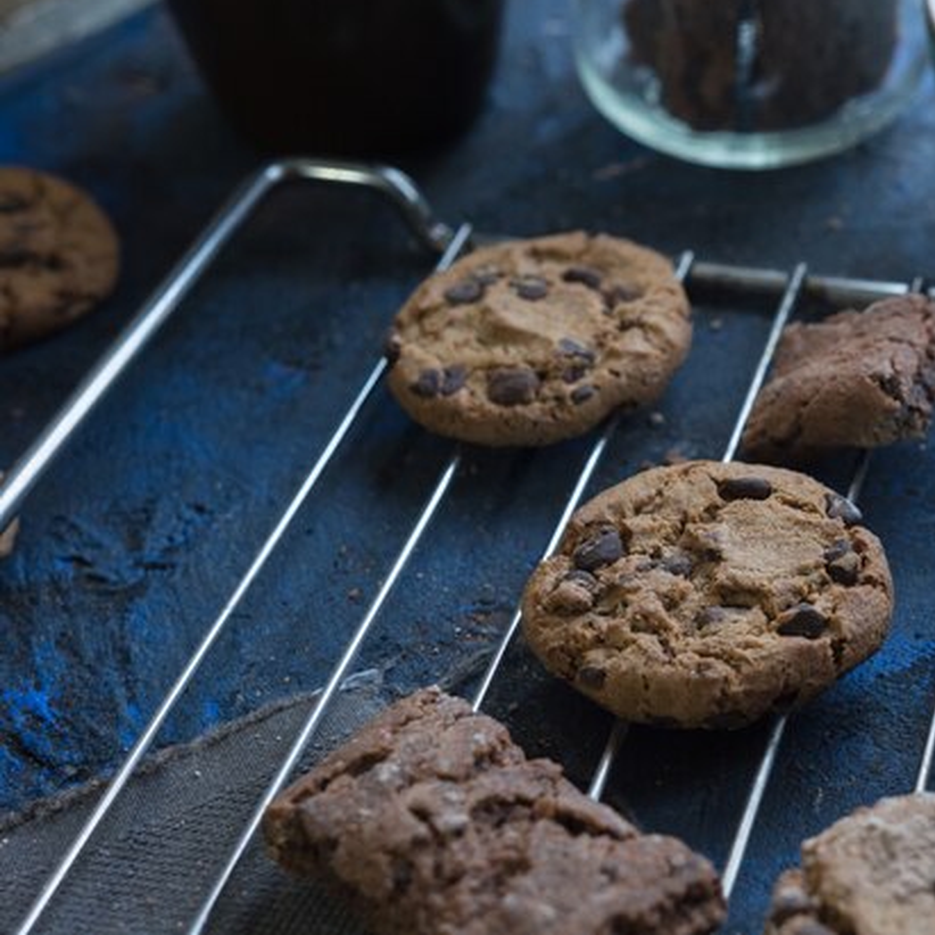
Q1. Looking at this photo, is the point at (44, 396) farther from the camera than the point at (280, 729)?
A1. yes

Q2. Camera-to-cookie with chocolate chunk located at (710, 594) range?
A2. 16.4 inches

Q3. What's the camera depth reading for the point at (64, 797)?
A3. 16.3 inches

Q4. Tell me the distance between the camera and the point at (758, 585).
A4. 16.3 inches

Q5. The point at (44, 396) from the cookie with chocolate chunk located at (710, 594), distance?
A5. 6.8 inches

